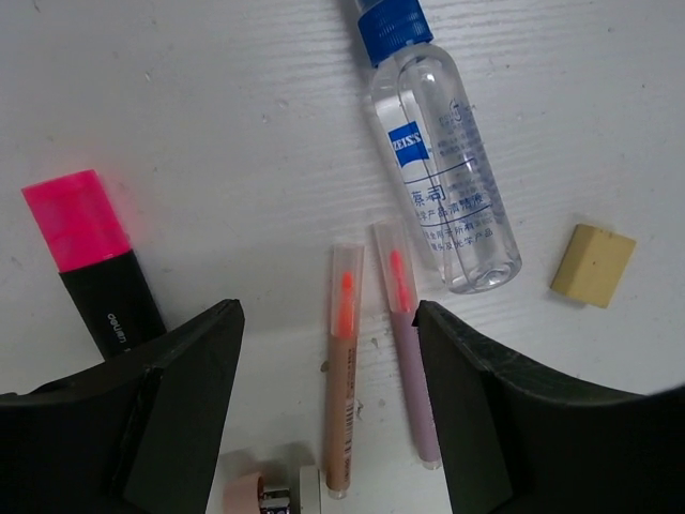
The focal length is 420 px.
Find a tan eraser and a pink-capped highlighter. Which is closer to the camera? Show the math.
Tan eraser: at (592, 265), depth ~ 17.8 cm
Pink-capped highlighter: at (92, 252), depth ~ 15.2 cm
Comparison: 15.2 < 17.8
Answer: pink-capped highlighter
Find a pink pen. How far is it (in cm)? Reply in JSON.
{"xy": [413, 387], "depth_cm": 19.0}
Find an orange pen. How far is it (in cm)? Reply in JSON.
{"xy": [341, 427], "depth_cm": 18.7}
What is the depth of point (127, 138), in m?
0.159
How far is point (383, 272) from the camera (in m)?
0.180
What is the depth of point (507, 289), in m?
0.189
